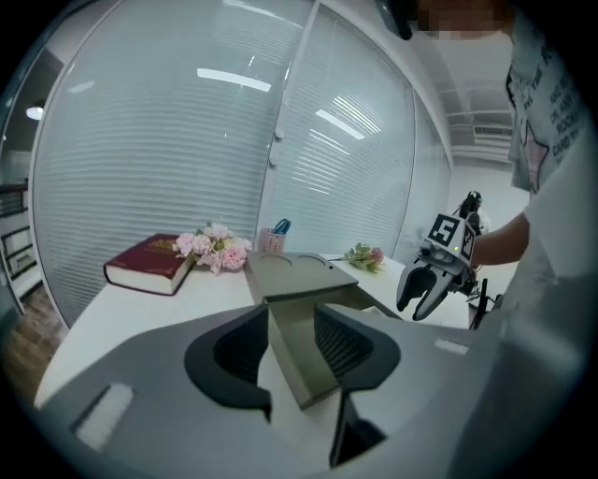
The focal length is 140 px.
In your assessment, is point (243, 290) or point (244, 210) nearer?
point (243, 290)

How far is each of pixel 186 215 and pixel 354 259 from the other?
0.657 metres

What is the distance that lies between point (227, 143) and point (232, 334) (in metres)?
0.515

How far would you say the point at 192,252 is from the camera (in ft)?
0.826

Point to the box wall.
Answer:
[304,380]

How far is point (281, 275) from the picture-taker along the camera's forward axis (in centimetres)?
28.7

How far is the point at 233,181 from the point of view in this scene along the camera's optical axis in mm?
430

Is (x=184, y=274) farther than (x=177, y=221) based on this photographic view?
No

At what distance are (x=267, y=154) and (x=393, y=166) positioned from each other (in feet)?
2.812

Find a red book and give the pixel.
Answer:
[150, 262]

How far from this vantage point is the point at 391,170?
79.1cm

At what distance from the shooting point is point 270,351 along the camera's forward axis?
0.163 metres

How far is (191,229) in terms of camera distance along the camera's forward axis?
1.337ft

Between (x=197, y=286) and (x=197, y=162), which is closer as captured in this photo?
(x=197, y=286)

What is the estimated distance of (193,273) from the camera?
285mm

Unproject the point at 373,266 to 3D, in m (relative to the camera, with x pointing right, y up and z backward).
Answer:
(0.313, -0.121, -0.527)

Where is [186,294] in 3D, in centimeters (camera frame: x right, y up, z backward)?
(-21.0, -11.0, -21.8)

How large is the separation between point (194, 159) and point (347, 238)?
0.761m

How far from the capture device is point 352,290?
1.051ft
